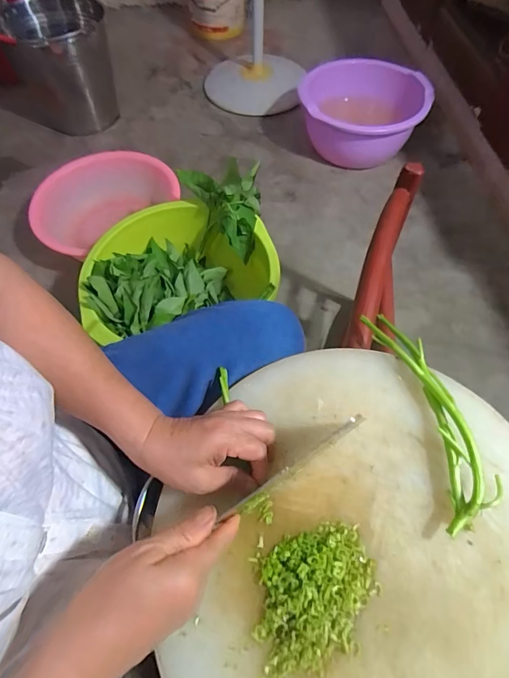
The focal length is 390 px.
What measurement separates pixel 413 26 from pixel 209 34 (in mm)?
819

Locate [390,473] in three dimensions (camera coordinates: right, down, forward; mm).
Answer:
(131, 128, 380)

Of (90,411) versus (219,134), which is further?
(219,134)

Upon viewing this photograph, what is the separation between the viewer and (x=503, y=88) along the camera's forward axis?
1.071 metres

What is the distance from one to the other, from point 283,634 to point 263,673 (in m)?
0.030

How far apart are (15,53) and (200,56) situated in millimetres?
660

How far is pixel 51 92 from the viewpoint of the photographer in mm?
1239

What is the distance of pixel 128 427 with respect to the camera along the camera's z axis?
0.350 metres

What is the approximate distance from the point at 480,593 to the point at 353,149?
1068 mm

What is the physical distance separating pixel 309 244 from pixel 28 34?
106.8 cm

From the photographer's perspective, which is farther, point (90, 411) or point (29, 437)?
point (90, 411)

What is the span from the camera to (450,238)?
1021 mm

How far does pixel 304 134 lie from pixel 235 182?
0.627 meters

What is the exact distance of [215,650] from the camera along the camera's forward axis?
329 mm

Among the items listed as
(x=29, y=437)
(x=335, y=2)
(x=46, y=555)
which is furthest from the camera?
(x=335, y=2)

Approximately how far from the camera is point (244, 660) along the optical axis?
12.82 inches

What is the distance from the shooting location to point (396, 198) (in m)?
0.582

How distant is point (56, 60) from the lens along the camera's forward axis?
1.115 meters

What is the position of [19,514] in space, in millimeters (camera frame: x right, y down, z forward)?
(-165, 122, 281)

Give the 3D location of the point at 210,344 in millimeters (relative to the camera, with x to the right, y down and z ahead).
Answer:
(-50, 6, 446)

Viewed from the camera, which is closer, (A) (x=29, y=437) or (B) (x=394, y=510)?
(A) (x=29, y=437)

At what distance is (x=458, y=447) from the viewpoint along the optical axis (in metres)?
0.367

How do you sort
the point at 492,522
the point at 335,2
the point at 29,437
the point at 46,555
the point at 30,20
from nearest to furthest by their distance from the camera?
the point at 29,437, the point at 46,555, the point at 492,522, the point at 30,20, the point at 335,2
